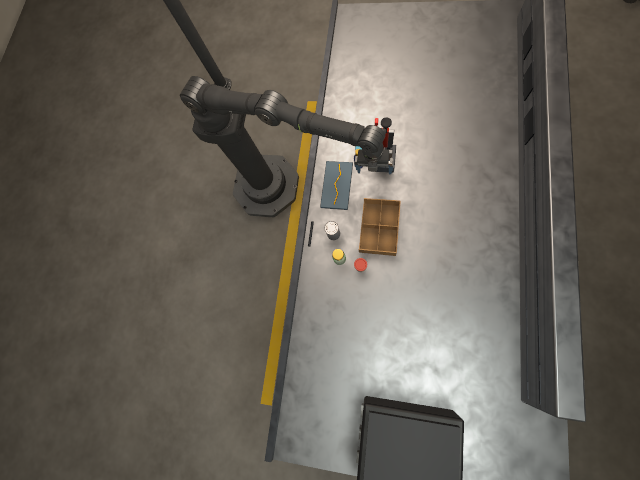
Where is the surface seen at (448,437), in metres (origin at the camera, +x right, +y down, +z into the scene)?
(0.395, 0.608, 1.070)

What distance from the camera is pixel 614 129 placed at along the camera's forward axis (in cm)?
222.9

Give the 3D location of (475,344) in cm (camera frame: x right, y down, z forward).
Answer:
(57.7, 38.8, 129.0)

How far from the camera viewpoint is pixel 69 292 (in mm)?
2468

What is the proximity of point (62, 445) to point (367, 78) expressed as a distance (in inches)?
111.40

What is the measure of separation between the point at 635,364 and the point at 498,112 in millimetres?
1590

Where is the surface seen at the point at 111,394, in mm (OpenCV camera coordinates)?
(-1343, 995, 2240)

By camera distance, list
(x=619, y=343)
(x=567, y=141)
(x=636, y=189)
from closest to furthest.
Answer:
(x=567, y=141)
(x=619, y=343)
(x=636, y=189)

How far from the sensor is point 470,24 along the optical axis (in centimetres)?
164.4

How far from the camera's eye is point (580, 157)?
87.12 inches

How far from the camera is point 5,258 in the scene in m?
2.614

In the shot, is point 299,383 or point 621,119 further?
point 621,119

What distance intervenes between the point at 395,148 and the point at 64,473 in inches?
107.48

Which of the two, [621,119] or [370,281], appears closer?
[370,281]

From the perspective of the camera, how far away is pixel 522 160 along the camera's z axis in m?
1.397

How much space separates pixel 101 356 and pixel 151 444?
664 mm

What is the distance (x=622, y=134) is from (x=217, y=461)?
126.59 inches

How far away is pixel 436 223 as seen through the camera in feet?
4.676

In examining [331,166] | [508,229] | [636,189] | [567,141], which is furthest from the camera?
[636,189]

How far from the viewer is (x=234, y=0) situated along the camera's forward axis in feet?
9.698

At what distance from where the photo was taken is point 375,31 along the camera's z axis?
67.26 inches

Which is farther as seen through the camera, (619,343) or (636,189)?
(636,189)

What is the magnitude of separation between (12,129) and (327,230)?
316.8 centimetres
